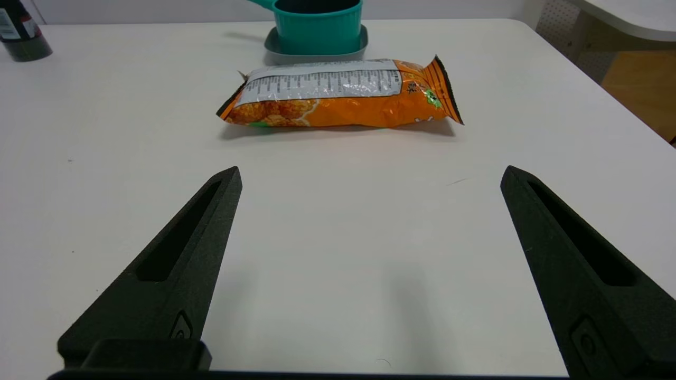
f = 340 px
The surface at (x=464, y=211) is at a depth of two hundred fifty-two millimetres.
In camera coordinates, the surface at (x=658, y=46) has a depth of five hundred ninety-three millimetres.
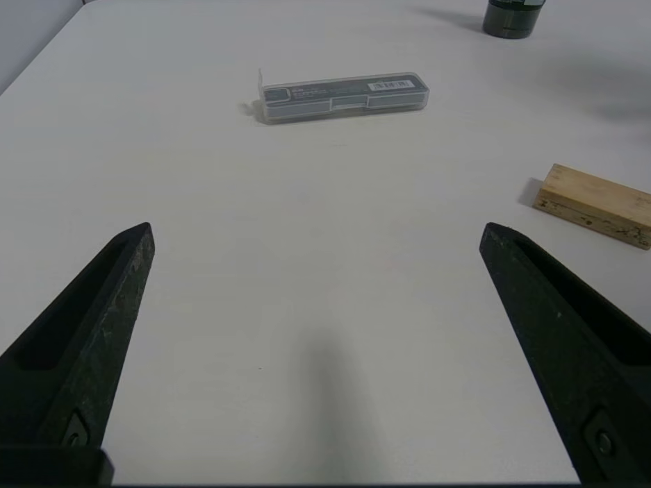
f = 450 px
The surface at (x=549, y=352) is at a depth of ninety-eight millimetres.
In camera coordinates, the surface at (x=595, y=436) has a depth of eighty-four millimetres.
